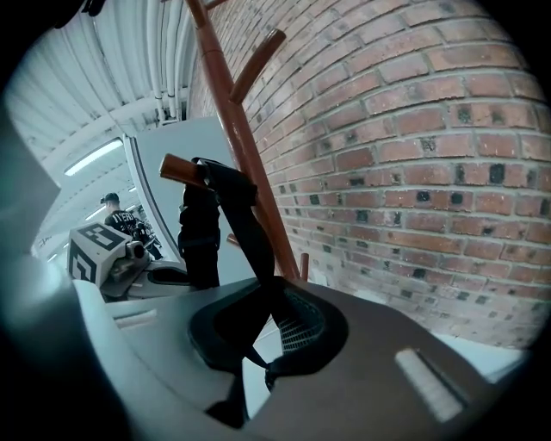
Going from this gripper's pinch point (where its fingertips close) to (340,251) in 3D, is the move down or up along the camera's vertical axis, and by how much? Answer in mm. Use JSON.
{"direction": "down", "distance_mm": 90}

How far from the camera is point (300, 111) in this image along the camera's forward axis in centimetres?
34.8

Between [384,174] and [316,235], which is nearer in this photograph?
[384,174]

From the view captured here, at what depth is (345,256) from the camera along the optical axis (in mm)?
484

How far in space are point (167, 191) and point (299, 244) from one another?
2.385 feet

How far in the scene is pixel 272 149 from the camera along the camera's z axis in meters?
0.539

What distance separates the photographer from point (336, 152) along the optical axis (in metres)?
0.335

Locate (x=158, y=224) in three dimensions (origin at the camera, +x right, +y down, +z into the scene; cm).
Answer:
(-54.3, 3.2, 48.0)

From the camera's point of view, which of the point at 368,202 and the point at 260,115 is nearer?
the point at 368,202

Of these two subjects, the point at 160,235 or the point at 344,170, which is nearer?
the point at 344,170

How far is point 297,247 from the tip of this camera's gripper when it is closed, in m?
0.674

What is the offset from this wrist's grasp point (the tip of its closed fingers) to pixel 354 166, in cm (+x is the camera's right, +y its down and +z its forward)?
(22.3, -19.4, 20.8)

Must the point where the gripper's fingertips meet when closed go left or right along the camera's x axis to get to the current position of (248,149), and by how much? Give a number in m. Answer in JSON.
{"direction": "left", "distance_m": 0.023}

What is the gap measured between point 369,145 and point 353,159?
0.196 feet

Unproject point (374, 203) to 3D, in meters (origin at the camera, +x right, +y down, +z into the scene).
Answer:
(0.277, -0.039, 0.312)

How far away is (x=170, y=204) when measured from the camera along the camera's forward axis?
1.659ft

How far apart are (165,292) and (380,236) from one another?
496 millimetres

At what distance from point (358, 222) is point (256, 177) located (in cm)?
38.0

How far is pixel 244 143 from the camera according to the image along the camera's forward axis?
12.6 centimetres

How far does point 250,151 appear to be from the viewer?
13.2 centimetres

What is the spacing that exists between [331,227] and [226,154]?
0.643 metres

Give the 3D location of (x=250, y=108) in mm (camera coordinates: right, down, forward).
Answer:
(-120, -517, 506)

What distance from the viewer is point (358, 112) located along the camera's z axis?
0.764ft

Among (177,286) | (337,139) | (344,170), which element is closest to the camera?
(177,286)

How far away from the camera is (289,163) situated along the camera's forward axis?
0.501 metres

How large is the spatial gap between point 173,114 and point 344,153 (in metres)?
2.380

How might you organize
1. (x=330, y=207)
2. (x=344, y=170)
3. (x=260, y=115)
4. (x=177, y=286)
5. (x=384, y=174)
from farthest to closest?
(x=260, y=115) → (x=330, y=207) → (x=344, y=170) → (x=384, y=174) → (x=177, y=286)
